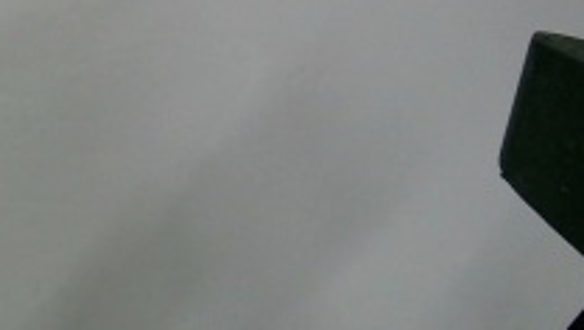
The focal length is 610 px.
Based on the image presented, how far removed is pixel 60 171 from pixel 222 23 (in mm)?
65

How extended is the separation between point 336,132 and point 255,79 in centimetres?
2.7

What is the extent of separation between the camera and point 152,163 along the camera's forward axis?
0.16 metres

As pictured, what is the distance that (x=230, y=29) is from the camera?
18.0 centimetres

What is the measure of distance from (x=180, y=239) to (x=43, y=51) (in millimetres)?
69

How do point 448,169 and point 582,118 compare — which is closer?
point 582,118

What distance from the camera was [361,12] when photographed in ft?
0.62

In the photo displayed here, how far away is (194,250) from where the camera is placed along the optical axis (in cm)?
15.6

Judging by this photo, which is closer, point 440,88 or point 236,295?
point 236,295

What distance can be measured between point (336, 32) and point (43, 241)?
0.341 ft

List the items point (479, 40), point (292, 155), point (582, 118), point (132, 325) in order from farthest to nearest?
point (479, 40) > point (292, 155) > point (132, 325) > point (582, 118)

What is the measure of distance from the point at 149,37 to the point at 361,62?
6.3cm

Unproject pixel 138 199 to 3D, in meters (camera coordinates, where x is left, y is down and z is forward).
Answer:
(0.041, 0.009, 0.158)

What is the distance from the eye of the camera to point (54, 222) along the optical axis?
0.15 m

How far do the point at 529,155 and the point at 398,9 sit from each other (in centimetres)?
10.6

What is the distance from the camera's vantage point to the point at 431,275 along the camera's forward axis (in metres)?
0.16

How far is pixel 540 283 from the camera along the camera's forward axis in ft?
0.55

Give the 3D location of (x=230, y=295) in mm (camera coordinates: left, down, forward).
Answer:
(16, 32, 154)

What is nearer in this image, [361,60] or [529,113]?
[529,113]

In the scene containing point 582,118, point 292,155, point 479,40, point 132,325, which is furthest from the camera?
point 479,40

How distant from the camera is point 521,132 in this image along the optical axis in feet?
0.32

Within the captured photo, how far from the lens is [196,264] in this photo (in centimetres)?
15.5

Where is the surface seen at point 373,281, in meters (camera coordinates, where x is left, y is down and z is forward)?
(-0.019, 0.029, 0.161)
